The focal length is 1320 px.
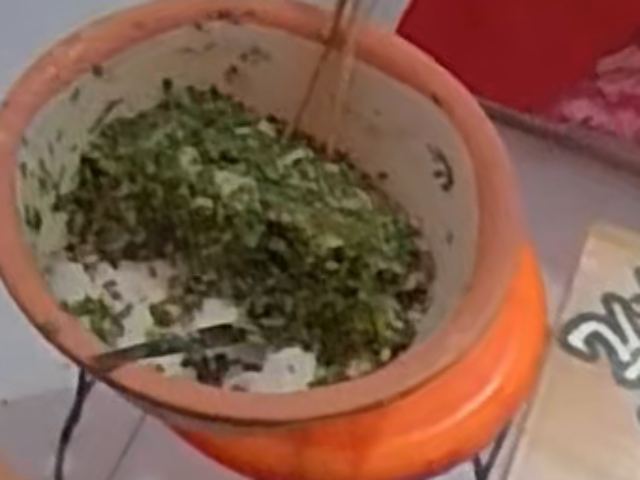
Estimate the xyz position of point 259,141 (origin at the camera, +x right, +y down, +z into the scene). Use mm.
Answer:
(-37, -61, 820)

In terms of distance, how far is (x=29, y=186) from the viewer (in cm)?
73.2

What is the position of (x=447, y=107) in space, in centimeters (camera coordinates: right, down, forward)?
(7.7, -8.0, 81.2)

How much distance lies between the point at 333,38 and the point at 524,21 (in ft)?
1.242

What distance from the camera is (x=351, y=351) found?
2.592 ft

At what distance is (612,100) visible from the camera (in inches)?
48.58

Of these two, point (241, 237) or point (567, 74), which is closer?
point (241, 237)

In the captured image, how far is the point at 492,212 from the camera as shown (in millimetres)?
764

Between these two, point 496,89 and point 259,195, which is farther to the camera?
point 496,89

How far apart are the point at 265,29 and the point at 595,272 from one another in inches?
12.48

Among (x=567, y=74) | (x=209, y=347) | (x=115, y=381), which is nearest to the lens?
(x=115, y=381)

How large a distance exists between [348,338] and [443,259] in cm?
7.4

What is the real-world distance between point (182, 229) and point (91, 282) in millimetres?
65

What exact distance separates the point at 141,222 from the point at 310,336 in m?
0.124

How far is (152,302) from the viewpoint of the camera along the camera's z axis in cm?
80.2

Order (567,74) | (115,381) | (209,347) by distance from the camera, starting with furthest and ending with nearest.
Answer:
(567,74), (209,347), (115,381)

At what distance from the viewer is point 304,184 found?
80.0 centimetres

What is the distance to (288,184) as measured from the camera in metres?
0.796

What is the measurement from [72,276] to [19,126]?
0.110 meters

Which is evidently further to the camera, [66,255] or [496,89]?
[496,89]

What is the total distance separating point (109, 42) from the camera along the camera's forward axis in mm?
791

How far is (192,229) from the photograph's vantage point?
79.8 cm

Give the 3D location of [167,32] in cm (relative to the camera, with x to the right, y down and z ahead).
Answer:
(-9.4, -12.9, 81.4)
